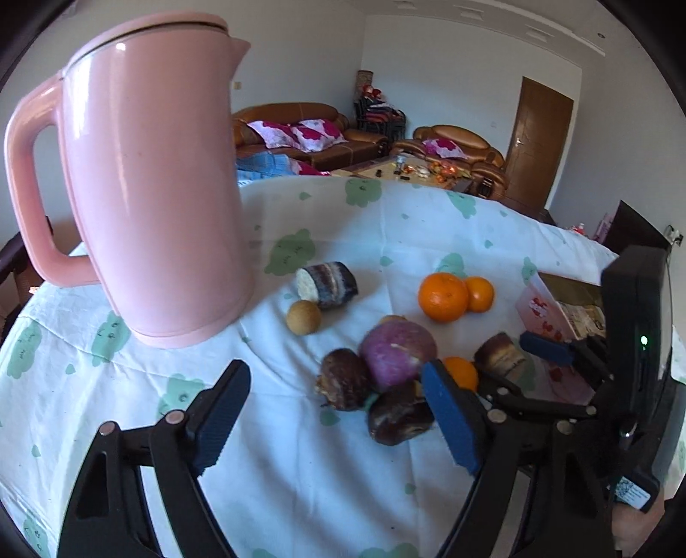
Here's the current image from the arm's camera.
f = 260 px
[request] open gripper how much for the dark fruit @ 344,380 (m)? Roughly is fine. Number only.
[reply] 0.04
